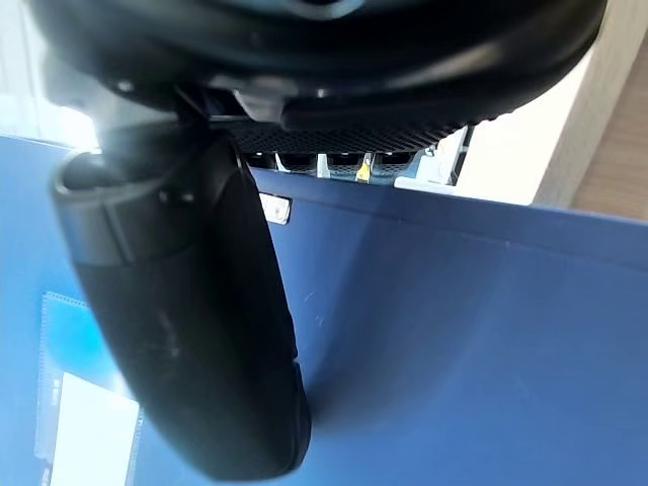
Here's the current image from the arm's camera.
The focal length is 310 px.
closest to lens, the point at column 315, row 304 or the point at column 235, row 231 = The point at column 235, row 231.
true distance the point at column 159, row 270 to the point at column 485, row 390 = 116 millimeters.
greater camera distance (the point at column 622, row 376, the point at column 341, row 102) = The point at column 622, row 376.
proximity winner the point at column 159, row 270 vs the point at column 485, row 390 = The point at column 159, row 270.
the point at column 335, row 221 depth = 106 millimeters.
